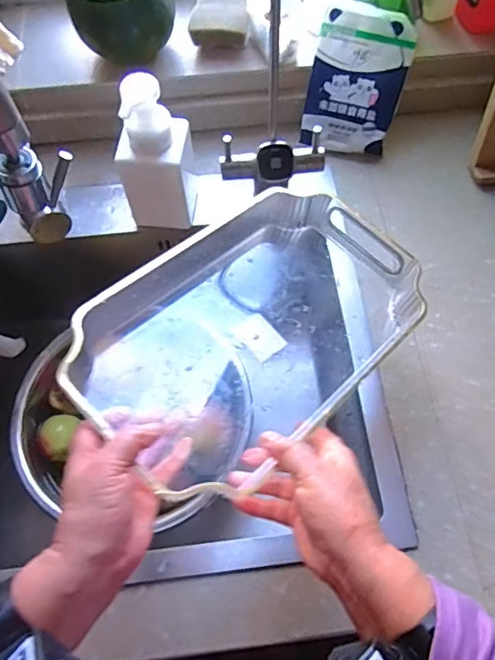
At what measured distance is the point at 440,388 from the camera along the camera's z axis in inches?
21.85

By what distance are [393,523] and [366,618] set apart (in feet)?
0.605

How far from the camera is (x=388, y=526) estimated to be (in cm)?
50.0

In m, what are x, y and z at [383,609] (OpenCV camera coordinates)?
(0.079, 0.162, 0.316)

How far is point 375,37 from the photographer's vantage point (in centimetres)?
62.2

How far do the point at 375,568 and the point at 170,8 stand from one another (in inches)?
23.51

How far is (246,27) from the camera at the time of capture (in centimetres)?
64.2

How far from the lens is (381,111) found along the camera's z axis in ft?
2.114

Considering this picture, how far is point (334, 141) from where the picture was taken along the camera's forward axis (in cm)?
67.3

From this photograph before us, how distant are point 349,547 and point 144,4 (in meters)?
0.563

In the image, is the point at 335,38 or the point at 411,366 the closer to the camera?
the point at 411,366

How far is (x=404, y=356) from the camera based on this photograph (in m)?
0.571

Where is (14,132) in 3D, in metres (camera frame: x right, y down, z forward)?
(-0.133, -0.113, 0.311)

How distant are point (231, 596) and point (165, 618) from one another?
2.32 inches

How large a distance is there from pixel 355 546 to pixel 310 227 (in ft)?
1.110

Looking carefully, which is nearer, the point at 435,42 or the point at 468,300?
the point at 468,300

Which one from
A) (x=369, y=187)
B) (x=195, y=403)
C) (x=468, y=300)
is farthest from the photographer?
(x=369, y=187)

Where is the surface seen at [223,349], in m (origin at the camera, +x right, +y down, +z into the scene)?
(-0.021, 0.017, 0.472)

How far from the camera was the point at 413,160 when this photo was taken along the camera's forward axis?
2.256 ft

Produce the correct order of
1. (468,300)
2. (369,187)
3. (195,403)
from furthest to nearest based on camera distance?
(369,187) → (468,300) → (195,403)

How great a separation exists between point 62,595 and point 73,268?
451 mm

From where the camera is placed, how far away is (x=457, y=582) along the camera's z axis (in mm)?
477

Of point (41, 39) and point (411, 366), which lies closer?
point (411, 366)
